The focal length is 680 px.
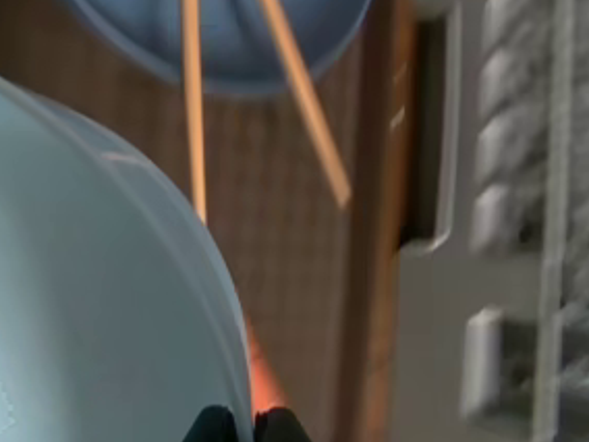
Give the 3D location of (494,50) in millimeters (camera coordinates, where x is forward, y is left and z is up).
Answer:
(402, -116, 100)

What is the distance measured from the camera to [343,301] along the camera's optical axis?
403 mm

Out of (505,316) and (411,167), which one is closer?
(505,316)

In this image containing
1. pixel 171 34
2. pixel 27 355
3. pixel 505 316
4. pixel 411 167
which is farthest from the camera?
pixel 411 167

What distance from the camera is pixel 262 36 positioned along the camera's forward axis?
33.0 cm

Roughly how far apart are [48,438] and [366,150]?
31.0 centimetres

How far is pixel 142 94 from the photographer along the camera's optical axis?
310 millimetres

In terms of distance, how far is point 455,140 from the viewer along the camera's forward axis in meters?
0.412

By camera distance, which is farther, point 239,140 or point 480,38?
point 480,38

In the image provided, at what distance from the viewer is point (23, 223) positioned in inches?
4.62

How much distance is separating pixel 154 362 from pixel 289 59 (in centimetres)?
21.1

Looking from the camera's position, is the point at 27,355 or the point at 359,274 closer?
the point at 27,355

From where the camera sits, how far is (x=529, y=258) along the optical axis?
1.232 ft

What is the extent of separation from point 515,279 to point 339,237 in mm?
99

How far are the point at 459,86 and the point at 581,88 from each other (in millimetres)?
184

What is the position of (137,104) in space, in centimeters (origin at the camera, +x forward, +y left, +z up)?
(30.8, 7.3, 5.4)

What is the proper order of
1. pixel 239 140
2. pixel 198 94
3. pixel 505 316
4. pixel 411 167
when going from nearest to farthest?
pixel 198 94
pixel 239 140
pixel 505 316
pixel 411 167

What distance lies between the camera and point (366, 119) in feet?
1.349

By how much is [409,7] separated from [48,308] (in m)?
0.372

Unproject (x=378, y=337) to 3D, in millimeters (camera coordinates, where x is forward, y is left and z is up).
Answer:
(432, -52, -73)

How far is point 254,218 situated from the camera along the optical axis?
1.173 ft

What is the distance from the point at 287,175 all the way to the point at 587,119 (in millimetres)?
304

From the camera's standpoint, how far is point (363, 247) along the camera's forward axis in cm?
40.3
